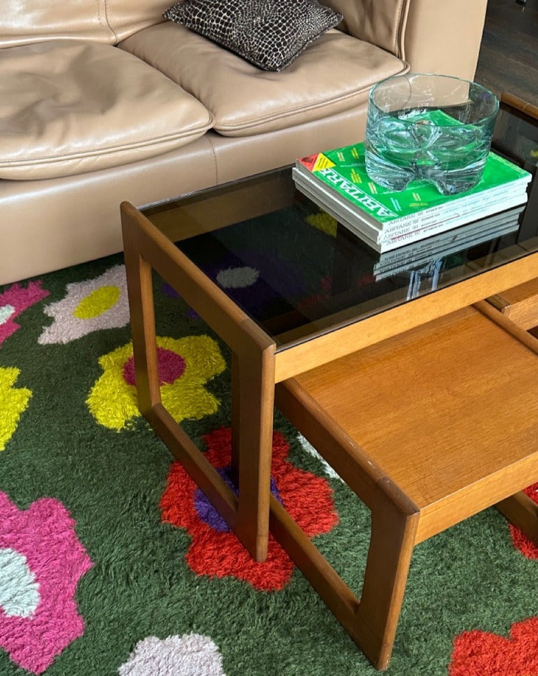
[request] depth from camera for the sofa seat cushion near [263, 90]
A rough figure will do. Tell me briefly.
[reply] The camera is 248 cm from the sofa seat cushion near [263, 90].
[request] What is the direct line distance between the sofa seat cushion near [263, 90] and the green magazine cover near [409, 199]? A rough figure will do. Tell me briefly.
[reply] I'd say 69 cm.
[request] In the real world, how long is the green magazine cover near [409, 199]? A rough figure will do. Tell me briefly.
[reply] I'd guess 36 cm.
